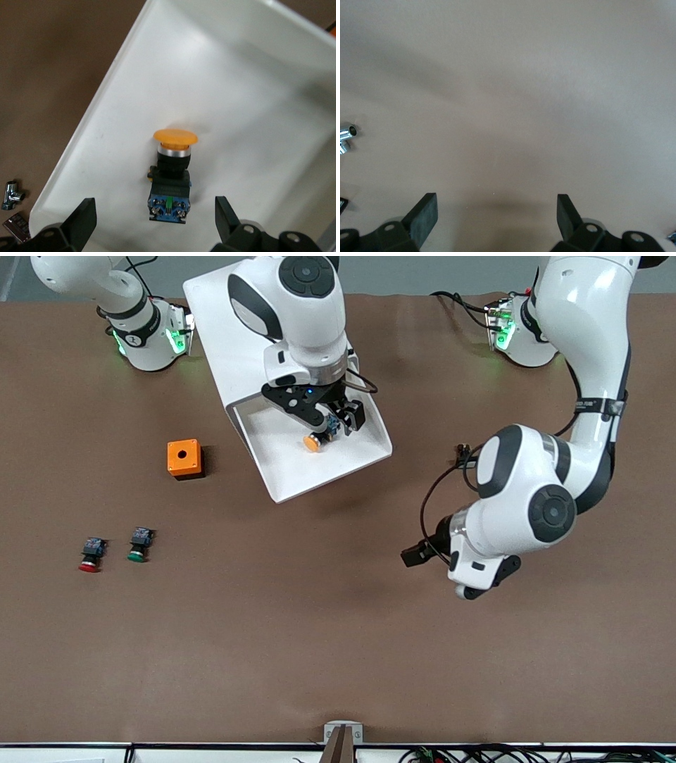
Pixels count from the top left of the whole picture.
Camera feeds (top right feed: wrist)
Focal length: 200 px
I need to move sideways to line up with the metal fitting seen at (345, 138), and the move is 221 mm left.
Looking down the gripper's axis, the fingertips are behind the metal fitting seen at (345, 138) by 123 mm.
